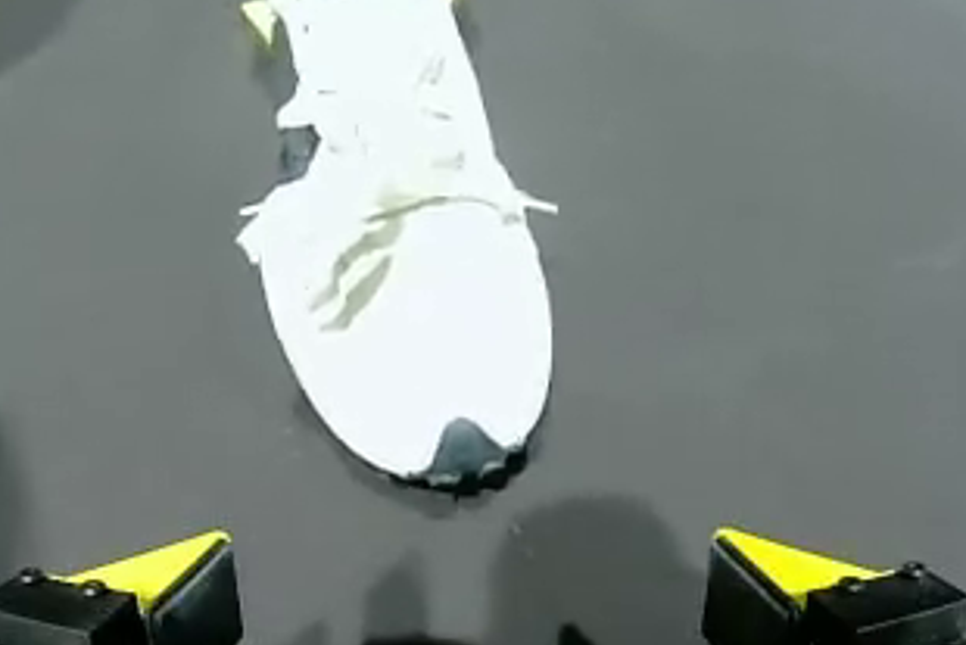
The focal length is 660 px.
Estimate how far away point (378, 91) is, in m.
0.220
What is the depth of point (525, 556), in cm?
23.1
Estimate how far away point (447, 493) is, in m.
0.243
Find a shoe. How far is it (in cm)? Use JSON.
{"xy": [391, 247], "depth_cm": 21.1}
